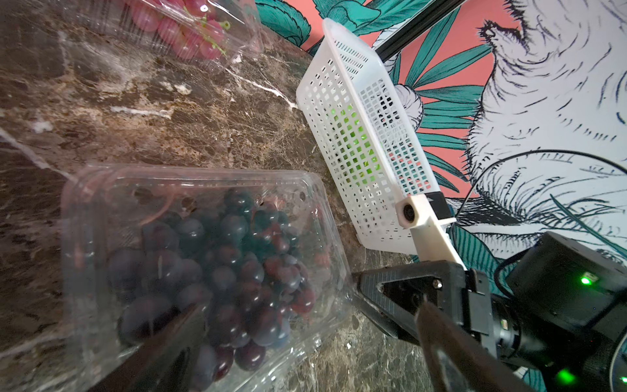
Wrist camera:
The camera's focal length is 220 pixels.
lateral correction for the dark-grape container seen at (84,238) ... left: 0.14 m
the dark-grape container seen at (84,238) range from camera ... 0.14 m
